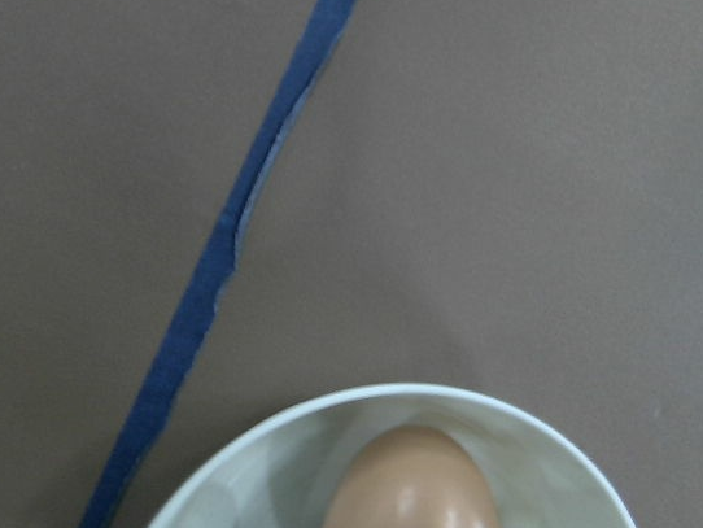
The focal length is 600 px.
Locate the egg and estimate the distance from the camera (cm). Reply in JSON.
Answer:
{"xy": [411, 504], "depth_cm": 14.9}

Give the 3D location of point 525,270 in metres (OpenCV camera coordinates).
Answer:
(0.053, 0.002, 0.183)

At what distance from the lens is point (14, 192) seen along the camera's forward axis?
0.154 metres

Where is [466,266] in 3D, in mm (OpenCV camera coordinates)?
(34, 1, 179)

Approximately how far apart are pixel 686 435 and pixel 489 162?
0.108 m

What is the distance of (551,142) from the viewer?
185 mm

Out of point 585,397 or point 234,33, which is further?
point 585,397

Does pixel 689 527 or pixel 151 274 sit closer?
pixel 151 274

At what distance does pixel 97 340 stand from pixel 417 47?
4.78 inches

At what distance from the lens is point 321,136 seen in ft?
0.559

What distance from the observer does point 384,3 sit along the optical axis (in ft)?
0.571

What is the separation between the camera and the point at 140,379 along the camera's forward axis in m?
0.161

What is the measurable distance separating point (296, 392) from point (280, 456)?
0.058ft

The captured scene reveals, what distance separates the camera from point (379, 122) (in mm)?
174

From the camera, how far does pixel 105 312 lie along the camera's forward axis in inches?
6.25

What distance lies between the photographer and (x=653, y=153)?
0.192 m

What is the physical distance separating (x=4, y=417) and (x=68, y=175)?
64 millimetres

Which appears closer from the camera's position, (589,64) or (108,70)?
(108,70)
